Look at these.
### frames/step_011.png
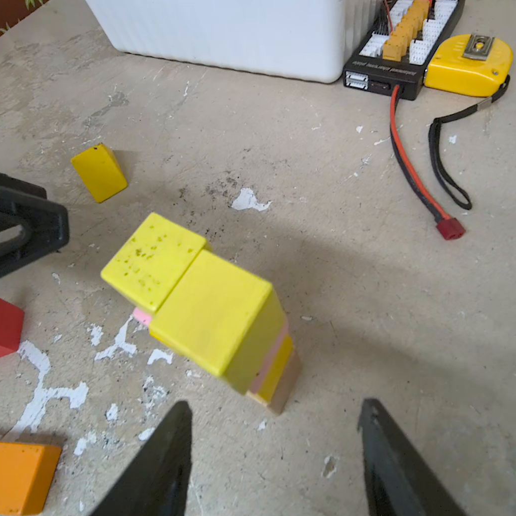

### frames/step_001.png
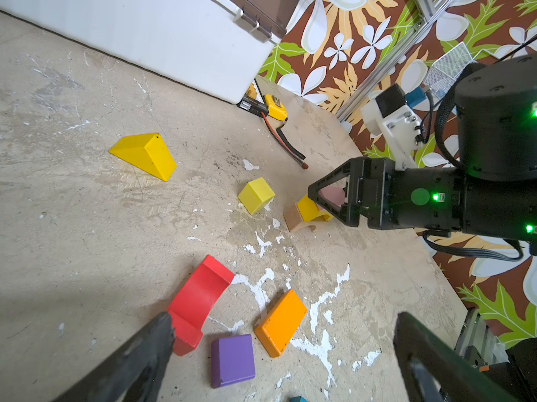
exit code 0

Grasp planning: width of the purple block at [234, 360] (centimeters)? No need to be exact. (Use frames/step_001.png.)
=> About 3 cm across.
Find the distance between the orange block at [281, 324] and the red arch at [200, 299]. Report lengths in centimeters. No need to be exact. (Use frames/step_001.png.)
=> Around 8 cm.
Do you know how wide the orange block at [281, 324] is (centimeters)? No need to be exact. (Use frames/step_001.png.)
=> Approximately 3 cm.
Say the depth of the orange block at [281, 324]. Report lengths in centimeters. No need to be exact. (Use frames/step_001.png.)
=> Somewhere near 22 cm.
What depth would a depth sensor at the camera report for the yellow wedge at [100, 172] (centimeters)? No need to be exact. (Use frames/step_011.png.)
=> It's 29 cm away.
